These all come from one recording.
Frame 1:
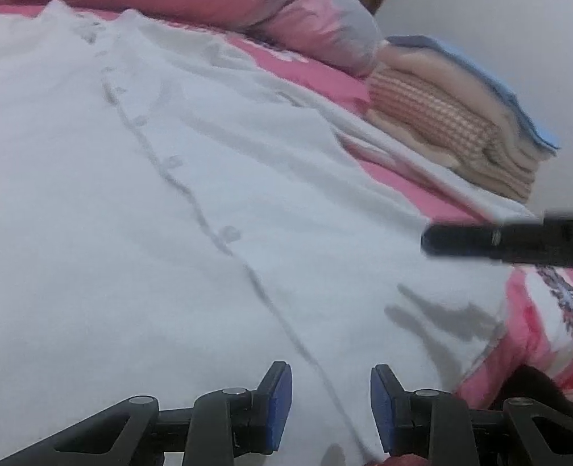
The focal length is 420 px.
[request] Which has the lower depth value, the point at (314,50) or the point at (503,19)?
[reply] the point at (314,50)
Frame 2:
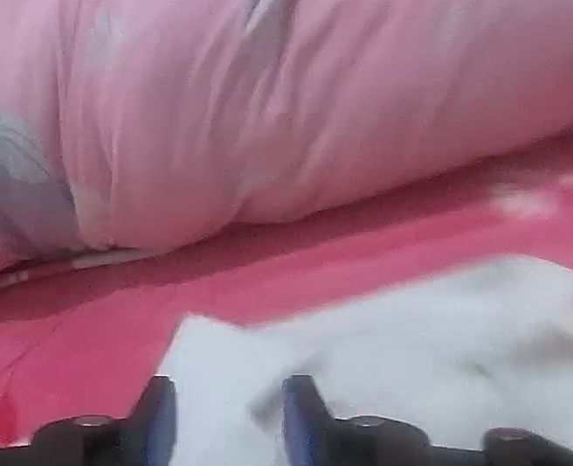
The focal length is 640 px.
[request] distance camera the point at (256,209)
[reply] 42.4 cm
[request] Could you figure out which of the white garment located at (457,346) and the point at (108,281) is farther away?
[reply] the point at (108,281)
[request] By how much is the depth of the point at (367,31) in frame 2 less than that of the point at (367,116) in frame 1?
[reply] 36.6 cm
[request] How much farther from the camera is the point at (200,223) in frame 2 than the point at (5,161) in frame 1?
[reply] 23.4 cm
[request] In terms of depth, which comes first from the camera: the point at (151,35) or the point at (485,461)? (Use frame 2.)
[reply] the point at (485,461)
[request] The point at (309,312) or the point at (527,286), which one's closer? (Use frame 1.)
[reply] the point at (309,312)
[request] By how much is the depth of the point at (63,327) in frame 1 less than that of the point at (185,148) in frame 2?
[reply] 24.9 cm
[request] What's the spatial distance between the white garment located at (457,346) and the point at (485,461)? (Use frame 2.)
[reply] 24.6 cm
